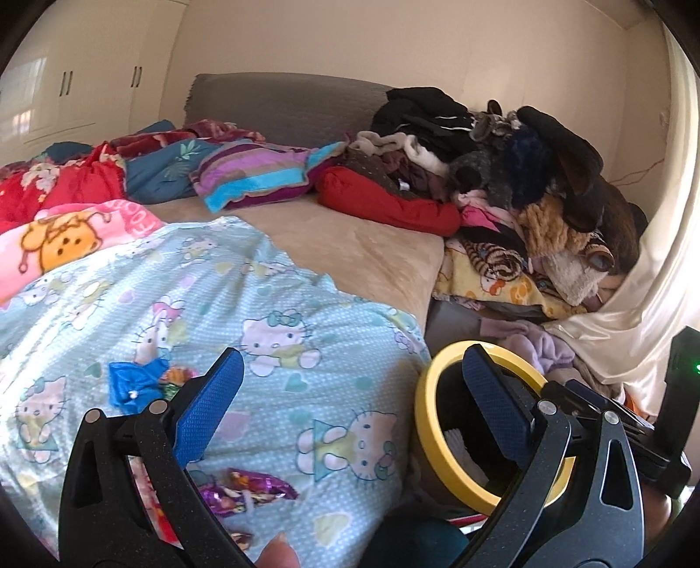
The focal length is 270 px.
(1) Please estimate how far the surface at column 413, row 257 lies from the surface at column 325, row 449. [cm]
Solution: It comes to 56.6 centimetres.
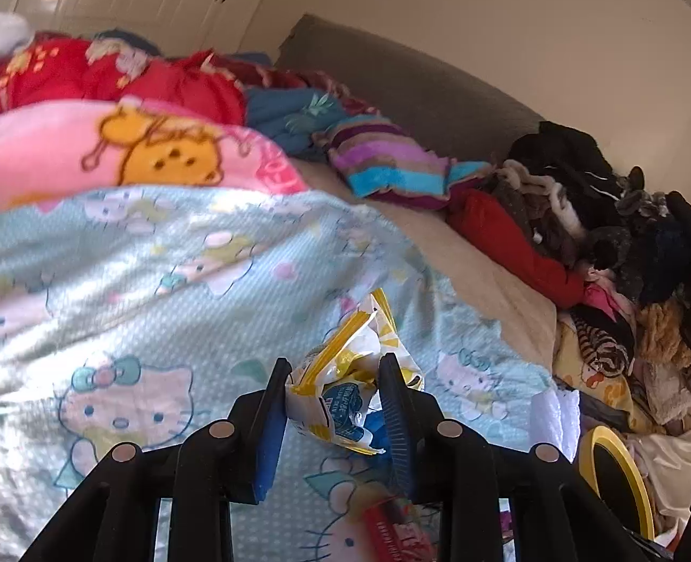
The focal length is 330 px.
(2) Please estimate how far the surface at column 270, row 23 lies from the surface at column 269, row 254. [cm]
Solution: It comes to 278.2 centimetres.
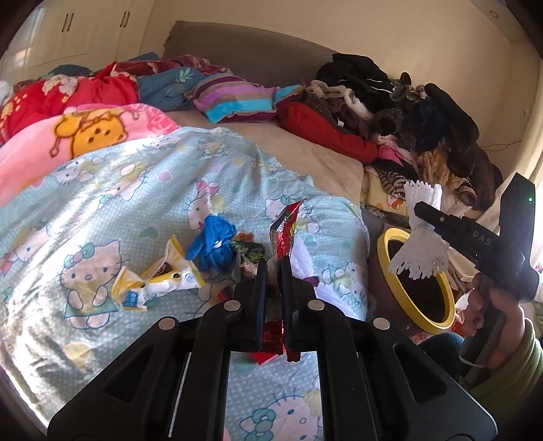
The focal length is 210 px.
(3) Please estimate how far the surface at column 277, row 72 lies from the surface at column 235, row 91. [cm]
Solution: It comes to 90.2 centimetres.
